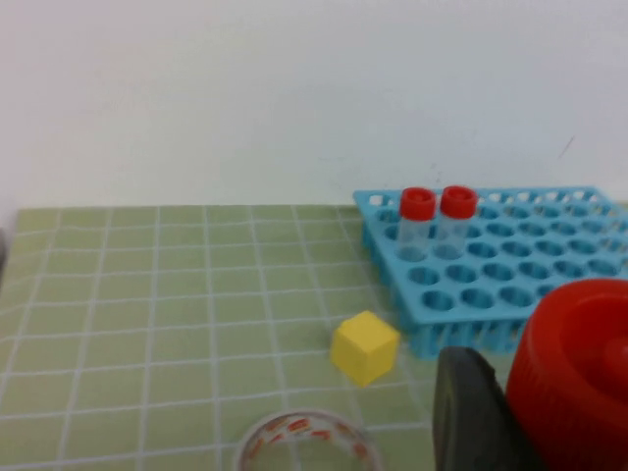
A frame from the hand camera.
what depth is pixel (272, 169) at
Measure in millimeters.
664 mm

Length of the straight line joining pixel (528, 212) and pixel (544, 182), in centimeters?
15.0 cm

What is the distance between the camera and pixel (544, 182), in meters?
0.735 m

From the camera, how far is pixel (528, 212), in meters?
0.607 m

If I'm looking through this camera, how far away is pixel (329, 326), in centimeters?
51.5 cm

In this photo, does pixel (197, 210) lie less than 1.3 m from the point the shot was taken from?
yep

